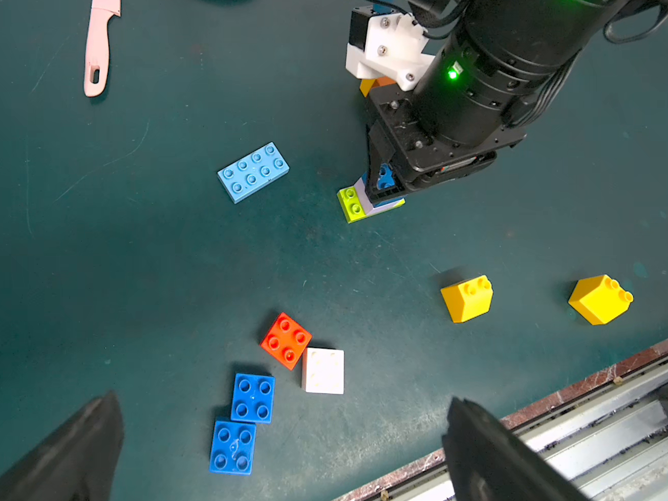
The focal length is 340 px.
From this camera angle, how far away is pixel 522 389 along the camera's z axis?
1.163 feet

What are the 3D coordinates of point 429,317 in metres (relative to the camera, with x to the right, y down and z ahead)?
(0.086, 0.057, 0.343)

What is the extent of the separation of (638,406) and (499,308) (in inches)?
6.32

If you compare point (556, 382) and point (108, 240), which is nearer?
point (108, 240)

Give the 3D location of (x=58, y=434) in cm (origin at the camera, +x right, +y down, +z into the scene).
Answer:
(-6.5, 4.1, 7.5)

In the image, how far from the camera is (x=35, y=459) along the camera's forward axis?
0.07 meters

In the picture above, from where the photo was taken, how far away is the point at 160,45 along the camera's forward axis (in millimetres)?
323

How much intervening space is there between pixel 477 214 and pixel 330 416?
240 mm

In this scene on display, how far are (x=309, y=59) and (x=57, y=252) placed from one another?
307 mm

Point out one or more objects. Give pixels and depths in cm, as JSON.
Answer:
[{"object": "light-blue brick", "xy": [253, 172], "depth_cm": 31.5}, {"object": "pink knife", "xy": [102, 18], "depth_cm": 30.7}]

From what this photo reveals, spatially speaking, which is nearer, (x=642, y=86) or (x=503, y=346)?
(x=503, y=346)

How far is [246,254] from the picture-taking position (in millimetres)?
304

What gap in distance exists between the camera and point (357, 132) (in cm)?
36.5

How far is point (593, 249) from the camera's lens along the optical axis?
416 mm

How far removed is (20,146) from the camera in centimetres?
26.4

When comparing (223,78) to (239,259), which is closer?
(239,259)

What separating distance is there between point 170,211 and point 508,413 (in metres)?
0.35

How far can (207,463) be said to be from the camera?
263mm
